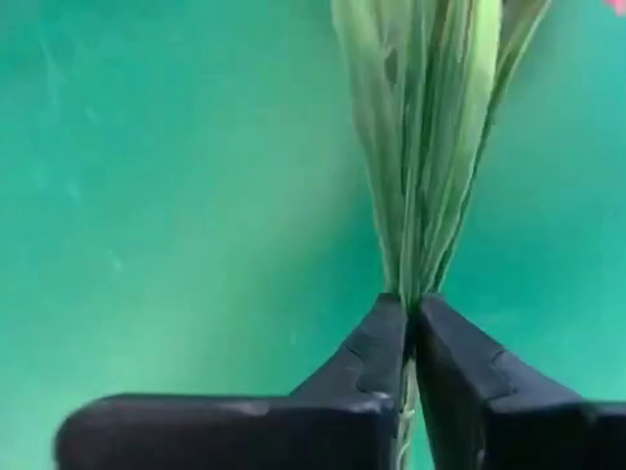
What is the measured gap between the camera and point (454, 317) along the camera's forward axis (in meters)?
0.09

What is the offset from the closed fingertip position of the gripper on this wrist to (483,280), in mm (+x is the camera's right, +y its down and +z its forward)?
(36, -5, 29)

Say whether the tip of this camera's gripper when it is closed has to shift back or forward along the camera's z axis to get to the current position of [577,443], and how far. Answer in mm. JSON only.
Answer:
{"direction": "back", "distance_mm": 75}

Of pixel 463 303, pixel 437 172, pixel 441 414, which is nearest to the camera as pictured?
pixel 441 414

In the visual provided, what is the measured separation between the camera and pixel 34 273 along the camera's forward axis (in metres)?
0.16

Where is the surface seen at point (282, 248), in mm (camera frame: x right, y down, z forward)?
(-10, 5, 145)

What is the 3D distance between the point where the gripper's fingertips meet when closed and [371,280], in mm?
35

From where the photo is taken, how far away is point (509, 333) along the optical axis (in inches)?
5.41

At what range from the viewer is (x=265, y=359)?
0.15m

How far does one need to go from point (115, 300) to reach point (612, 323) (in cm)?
17.2

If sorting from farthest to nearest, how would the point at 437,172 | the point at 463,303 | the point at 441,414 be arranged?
the point at 463,303 > the point at 437,172 > the point at 441,414

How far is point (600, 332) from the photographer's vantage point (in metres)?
0.13

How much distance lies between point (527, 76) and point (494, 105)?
0.046 feet

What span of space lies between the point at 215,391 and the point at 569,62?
162 mm

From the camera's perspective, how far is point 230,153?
14.5 cm

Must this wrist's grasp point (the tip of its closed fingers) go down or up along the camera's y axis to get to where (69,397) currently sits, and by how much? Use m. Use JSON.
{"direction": "down", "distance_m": 0.039}

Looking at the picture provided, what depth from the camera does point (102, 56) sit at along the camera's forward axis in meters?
0.15

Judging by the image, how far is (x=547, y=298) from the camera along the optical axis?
0.14 m

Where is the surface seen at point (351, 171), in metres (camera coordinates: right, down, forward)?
(0.013, -0.021, 0.139)

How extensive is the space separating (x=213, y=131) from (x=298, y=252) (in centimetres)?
4.9

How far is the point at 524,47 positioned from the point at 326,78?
0.209 feet

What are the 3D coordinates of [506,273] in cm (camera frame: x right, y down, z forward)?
(6.5, 1.3, 13.6)

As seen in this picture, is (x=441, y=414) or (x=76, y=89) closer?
(x=441, y=414)

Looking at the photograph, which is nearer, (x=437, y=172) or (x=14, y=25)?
(x=437, y=172)

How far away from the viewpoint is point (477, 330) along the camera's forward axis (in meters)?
0.08

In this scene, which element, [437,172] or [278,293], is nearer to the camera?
[437,172]

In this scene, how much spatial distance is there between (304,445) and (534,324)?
0.13 m
